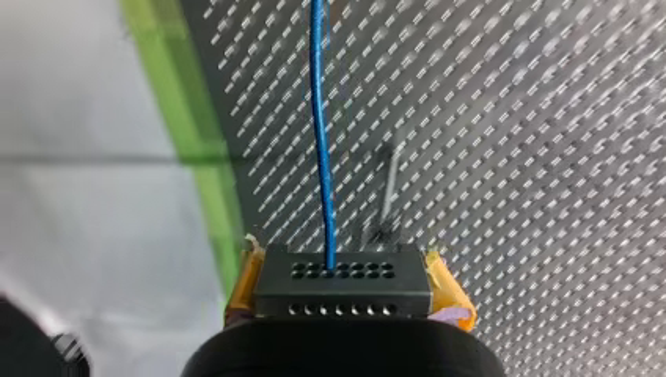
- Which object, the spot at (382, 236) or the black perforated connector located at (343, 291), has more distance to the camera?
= spot at (382, 236)
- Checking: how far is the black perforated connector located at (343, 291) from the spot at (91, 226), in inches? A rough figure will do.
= 19
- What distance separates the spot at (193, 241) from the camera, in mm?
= 502
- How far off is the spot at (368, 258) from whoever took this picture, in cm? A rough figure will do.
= 13
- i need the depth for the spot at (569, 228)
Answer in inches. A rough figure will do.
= 16
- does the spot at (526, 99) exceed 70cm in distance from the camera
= no
